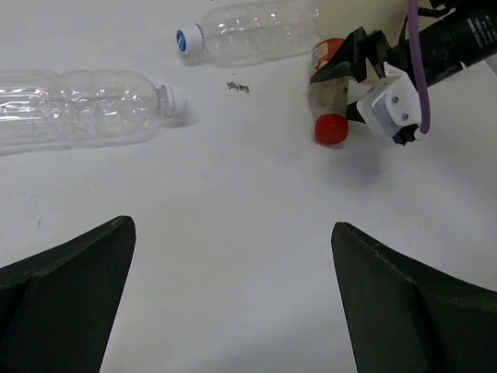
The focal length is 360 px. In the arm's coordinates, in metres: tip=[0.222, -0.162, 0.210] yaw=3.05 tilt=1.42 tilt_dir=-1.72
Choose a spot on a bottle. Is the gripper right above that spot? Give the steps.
Bottle: at (244, 35)
Spot straight below the gripper: (164, 315)
Error right in the picture ≈ 0.061 m
Error up in the picture ≈ 0.363 m
Picture right, in the arm's axes = (cos(yaw), sin(yaw)) = (cos(3.05), sin(3.05)) = (-0.996, 0.091)
Picture up, in the arm's axes = (-sin(yaw), cos(yaw)) = (-0.091, -0.996)
Move = error right * picture right + error up * picture up = 0.061 * (-0.996, 0.091) + 0.363 * (-0.091, -0.996) = (-0.094, -0.356) m
Goal = tip + move = (0.222, -0.162) + (-0.094, -0.356) = (0.128, -0.518) m
Length of the move = sqrt((-0.094)^2 + (-0.356)^2) = 0.368 m
Lined up (within 0.02 m)? 0.368 >= 0.02, so no
